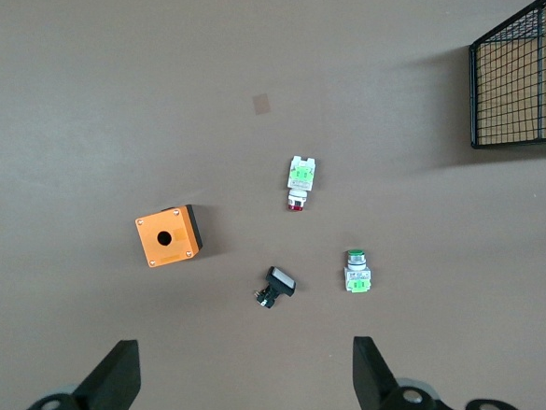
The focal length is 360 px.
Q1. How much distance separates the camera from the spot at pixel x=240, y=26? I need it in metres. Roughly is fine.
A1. About 0.56 m.

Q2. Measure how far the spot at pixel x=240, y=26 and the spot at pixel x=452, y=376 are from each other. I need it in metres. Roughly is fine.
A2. About 0.67 m.

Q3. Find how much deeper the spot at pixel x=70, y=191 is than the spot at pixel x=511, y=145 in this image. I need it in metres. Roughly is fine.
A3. About 0.12 m.

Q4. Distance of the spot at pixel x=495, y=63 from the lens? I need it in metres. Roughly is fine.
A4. About 0.54 m.

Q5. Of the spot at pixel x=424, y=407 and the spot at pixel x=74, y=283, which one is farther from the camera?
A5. The spot at pixel x=74, y=283.

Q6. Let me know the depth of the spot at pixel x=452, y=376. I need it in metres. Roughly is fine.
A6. About 0.61 m.

